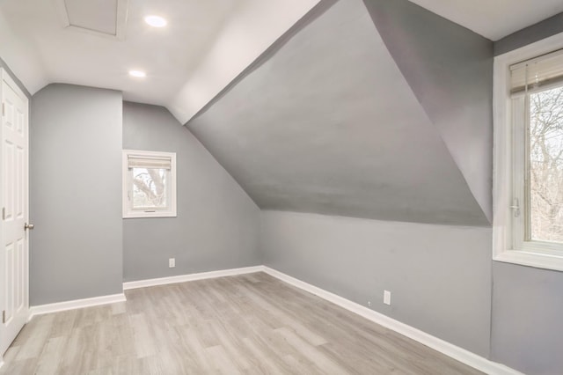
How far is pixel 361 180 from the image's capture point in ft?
9.01

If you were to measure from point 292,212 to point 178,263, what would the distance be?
1.72 meters

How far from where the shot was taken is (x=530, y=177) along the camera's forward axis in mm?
2043

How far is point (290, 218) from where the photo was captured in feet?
14.4

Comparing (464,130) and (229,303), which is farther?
(229,303)

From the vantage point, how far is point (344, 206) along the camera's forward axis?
10.8ft

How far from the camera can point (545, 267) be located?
6.25 feet

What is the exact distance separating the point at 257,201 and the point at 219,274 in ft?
3.94

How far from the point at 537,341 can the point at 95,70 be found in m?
4.05

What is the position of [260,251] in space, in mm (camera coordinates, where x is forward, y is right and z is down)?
(5078, -325, 1002)

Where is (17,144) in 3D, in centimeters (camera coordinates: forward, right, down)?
(277, -227, -37)

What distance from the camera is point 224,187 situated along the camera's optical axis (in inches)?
188

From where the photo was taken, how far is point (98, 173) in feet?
11.5

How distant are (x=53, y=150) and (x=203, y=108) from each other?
5.22ft

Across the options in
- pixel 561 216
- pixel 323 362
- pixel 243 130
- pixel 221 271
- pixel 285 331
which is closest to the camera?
pixel 561 216

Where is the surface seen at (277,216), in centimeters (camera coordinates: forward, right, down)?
(468, -6, 43)

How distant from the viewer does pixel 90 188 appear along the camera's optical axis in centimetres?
348

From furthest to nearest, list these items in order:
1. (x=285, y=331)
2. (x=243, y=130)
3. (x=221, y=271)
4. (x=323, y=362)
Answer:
1. (x=221, y=271)
2. (x=243, y=130)
3. (x=285, y=331)
4. (x=323, y=362)

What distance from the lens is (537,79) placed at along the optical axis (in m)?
1.95

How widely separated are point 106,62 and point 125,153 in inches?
57.8

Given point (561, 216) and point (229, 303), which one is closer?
point (561, 216)

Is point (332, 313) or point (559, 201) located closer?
point (559, 201)

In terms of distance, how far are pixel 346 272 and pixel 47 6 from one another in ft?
10.7
